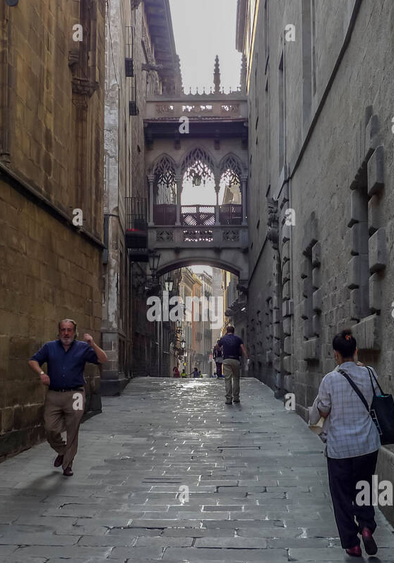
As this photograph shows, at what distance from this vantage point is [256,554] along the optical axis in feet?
17.5

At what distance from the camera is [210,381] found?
27835mm

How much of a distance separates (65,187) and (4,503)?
7.65 meters

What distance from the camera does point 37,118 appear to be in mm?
11883

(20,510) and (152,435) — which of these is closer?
(20,510)

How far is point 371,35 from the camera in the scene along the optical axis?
24.3 feet

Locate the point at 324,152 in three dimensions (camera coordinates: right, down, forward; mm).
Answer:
(1755, -1766, 11176)

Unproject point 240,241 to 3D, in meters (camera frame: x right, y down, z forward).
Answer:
(1.91, -1.74, 35.21)

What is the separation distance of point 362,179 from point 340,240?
1844 mm

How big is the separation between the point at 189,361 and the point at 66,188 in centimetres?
6534

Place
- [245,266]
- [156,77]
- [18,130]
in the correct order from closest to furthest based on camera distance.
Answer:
[18,130] → [245,266] → [156,77]

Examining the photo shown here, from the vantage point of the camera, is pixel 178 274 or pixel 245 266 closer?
pixel 245 266

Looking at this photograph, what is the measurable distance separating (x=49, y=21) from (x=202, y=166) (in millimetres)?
24252

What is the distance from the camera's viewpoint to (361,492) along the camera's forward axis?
17.4ft

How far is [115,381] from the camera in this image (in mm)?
20408

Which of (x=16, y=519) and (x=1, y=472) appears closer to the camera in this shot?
(x=16, y=519)

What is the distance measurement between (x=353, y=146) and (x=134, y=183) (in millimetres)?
24536

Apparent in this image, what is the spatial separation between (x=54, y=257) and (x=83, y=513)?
6.46m

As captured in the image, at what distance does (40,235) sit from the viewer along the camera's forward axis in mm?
11577

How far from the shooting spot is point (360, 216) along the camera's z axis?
8204 millimetres

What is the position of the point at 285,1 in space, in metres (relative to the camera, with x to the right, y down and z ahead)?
(1.87, -5.86, 17.26)

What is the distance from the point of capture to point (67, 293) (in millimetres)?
13297

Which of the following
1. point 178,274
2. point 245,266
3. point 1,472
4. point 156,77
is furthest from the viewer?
point 178,274
